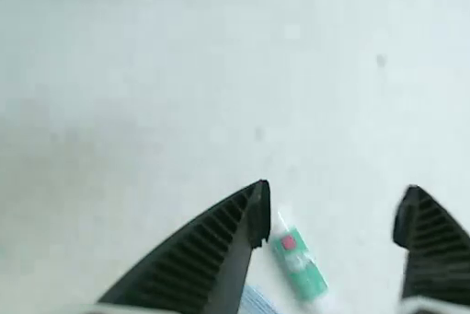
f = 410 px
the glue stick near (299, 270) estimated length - 0.070 metres.
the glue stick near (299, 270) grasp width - 0.023 metres.
